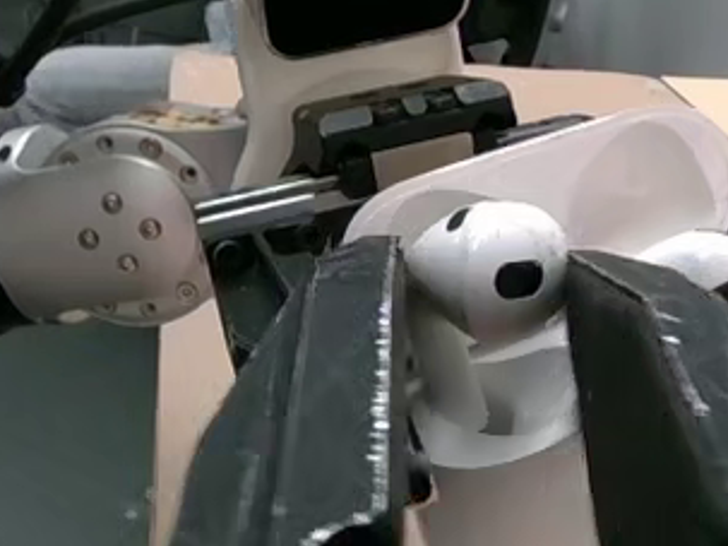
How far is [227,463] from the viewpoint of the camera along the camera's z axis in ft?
0.212

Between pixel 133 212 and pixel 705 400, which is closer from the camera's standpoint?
pixel 705 400

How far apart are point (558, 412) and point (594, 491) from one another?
0.069 feet

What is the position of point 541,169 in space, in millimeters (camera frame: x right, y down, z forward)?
(22, -13, 116)

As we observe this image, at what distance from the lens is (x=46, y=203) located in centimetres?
25.5

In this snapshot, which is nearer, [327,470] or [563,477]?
[327,470]

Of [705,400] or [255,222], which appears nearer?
[705,400]

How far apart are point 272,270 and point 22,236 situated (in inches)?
5.08

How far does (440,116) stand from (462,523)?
77 millimetres

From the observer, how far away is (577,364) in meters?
0.093

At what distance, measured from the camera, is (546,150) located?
4.59 inches

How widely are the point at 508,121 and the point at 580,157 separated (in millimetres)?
54

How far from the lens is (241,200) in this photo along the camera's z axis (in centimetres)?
16.2

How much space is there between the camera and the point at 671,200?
0.119 metres

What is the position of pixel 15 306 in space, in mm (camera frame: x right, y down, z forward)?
(-97, 9, 272)

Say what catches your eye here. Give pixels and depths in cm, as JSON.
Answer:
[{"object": "earbud", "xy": [486, 268], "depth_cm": 9.7}]

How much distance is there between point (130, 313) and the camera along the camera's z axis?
270 mm

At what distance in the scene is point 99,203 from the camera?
0.251 metres
